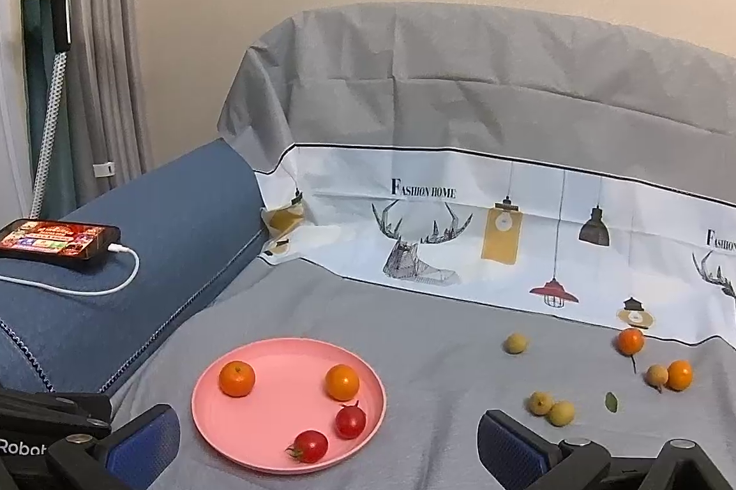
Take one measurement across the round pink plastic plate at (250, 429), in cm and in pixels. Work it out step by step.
True size ≈ 19.9 cm
Edge pixels: (191, 406), (385, 406)
Size in pixels = 385 - 191 = 194 px
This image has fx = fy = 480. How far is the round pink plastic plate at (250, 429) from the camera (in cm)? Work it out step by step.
Distance = focal length * true size / size in pixels = 480 * 19.9 / 194 = 49.2 cm
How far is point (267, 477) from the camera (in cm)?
42.1
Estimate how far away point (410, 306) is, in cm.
67.9
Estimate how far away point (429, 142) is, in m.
0.785
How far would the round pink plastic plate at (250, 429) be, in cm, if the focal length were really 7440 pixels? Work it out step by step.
Distance = focal length * true size / size in pixels = 7440 * 19.9 / 194 = 763.2 cm
